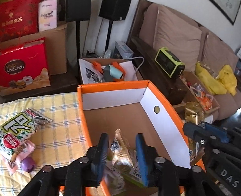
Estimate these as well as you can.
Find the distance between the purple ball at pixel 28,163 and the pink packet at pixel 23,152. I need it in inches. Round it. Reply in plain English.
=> ~1 in
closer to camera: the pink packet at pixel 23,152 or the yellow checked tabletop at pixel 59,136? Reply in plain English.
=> the pink packet
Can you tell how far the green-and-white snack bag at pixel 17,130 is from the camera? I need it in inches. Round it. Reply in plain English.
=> Somewhere near 7 in.
